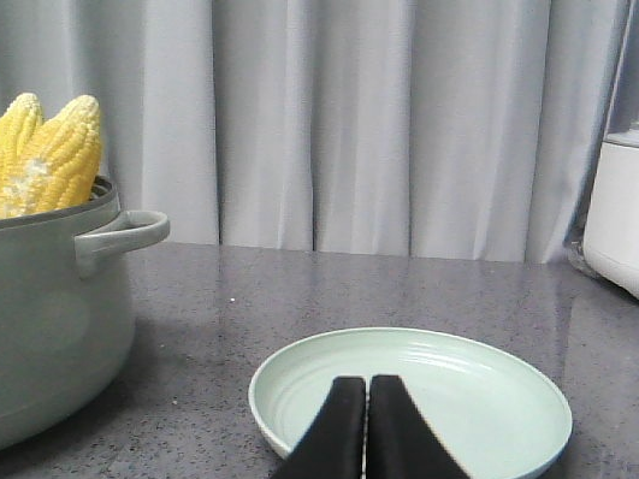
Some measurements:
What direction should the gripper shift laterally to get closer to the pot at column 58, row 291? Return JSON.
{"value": "left"}
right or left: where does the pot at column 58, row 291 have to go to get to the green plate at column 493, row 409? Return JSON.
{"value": "right"}
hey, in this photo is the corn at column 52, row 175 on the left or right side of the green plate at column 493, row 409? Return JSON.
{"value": "left"}
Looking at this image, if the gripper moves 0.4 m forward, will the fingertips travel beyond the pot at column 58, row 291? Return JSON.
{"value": true}
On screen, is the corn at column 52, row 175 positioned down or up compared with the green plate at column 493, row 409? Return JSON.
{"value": "up"}
